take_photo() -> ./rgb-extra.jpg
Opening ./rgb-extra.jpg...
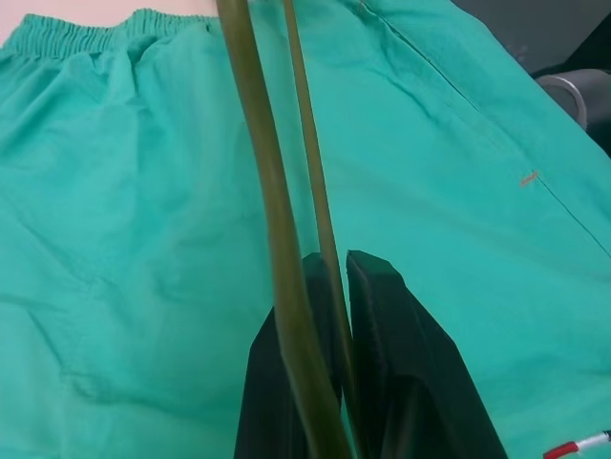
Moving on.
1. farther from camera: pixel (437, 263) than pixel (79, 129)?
No.
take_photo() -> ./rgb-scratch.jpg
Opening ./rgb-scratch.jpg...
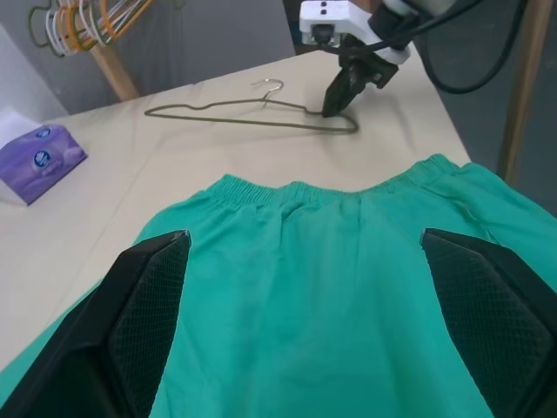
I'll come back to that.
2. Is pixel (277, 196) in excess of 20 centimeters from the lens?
Yes.
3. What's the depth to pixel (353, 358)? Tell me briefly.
18.3 centimeters.
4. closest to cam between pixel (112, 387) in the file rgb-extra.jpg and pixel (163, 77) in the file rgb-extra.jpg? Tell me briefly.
pixel (112, 387) in the file rgb-extra.jpg
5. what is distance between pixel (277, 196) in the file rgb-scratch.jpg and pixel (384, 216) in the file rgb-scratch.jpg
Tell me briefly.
They're about 9.8 centimeters apart.
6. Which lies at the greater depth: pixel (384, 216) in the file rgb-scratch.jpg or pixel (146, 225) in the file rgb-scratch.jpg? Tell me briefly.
That would be pixel (146, 225) in the file rgb-scratch.jpg.
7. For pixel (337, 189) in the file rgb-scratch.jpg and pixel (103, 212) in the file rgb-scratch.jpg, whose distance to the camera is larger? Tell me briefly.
It would be pixel (103, 212) in the file rgb-scratch.jpg.
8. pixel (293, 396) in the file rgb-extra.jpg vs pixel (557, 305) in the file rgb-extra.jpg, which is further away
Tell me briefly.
Pixel (557, 305) in the file rgb-extra.jpg is the farther one.
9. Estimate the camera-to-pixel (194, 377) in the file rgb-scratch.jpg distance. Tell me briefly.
Estimated at 20.4 centimeters.
